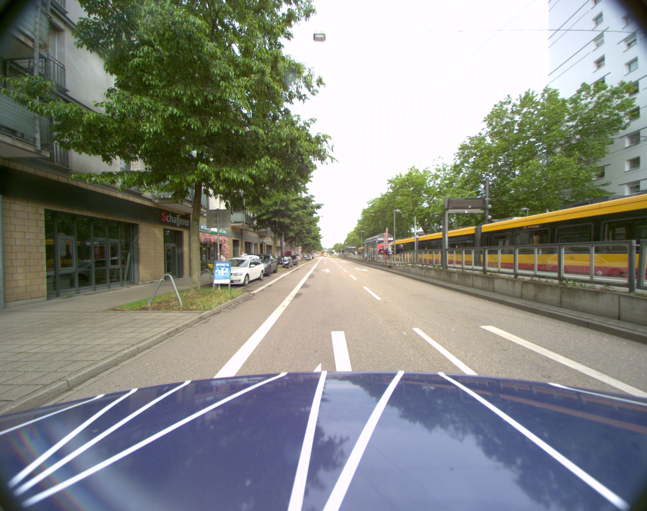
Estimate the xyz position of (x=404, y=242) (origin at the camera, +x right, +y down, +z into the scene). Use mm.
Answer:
(11319, -2192, 32167)

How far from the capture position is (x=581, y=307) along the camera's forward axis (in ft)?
15.3

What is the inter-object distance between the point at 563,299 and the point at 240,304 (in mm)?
8975

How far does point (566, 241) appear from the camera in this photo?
1054cm

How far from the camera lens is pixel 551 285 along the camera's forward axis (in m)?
5.39

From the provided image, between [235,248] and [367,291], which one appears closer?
[367,291]

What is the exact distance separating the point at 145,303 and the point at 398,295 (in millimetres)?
8867

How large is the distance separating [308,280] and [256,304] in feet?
22.8

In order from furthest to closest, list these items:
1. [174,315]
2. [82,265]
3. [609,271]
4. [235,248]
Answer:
[235,248] > [82,265] > [609,271] > [174,315]

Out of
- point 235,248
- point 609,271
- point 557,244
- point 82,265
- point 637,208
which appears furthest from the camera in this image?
point 235,248

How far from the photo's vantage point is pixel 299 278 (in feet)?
53.4

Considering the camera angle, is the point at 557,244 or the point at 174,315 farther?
the point at 557,244

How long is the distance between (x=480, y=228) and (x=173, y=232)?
20.8m

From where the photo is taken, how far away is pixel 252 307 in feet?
25.0

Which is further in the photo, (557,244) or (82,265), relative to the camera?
(82,265)

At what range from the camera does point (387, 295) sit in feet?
28.9

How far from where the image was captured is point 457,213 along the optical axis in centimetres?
1006

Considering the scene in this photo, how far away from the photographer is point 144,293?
9674 mm

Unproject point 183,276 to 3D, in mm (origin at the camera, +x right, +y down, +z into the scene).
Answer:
(-8949, 1137, 14365)

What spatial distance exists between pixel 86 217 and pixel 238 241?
1532 centimetres

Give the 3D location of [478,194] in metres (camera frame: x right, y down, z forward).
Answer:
(21.99, -9.09, 32.58)

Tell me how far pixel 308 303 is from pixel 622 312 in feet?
23.1

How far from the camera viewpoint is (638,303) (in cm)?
390
